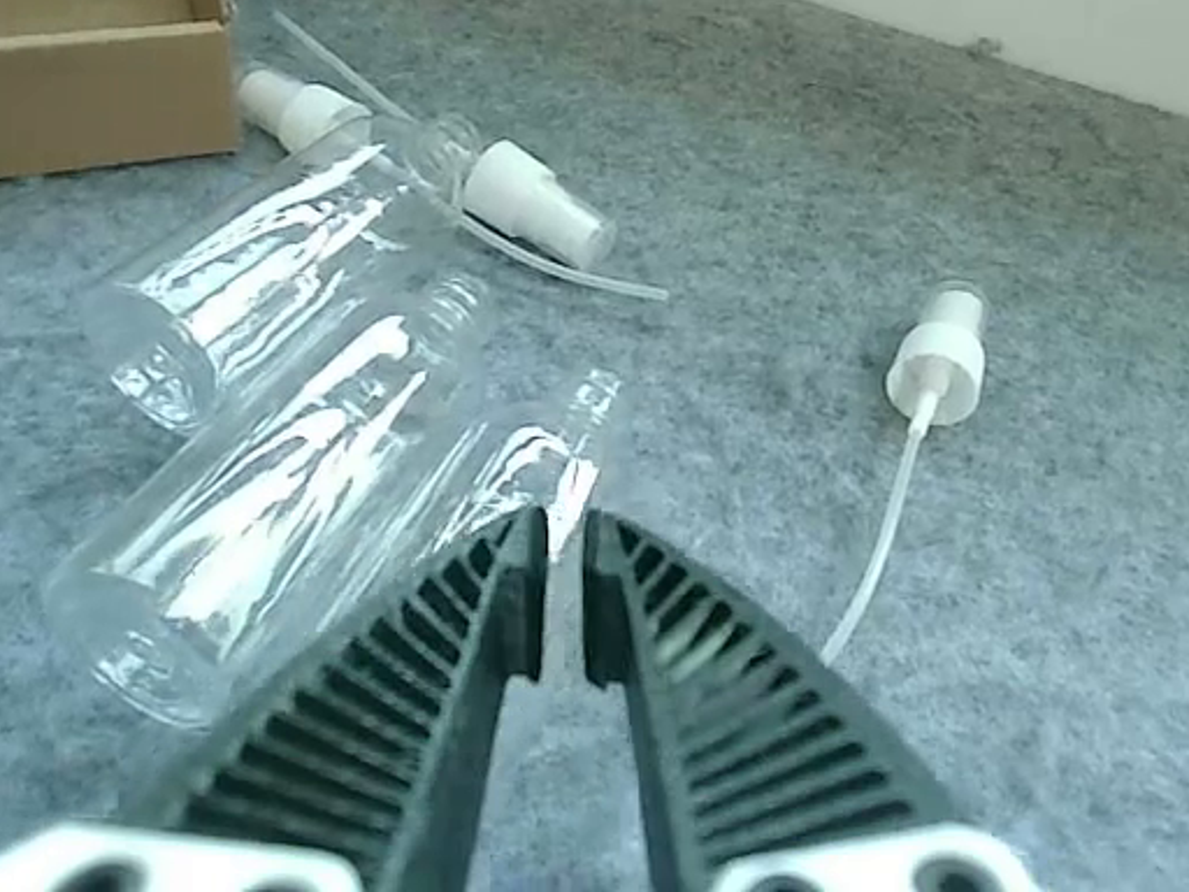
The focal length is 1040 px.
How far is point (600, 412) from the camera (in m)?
0.257
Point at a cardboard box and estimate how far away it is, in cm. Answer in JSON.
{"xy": [1, 68], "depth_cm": 25.4}
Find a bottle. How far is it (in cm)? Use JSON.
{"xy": [170, 623], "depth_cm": 19.0}
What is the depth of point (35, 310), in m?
0.253
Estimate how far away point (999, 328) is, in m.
0.305
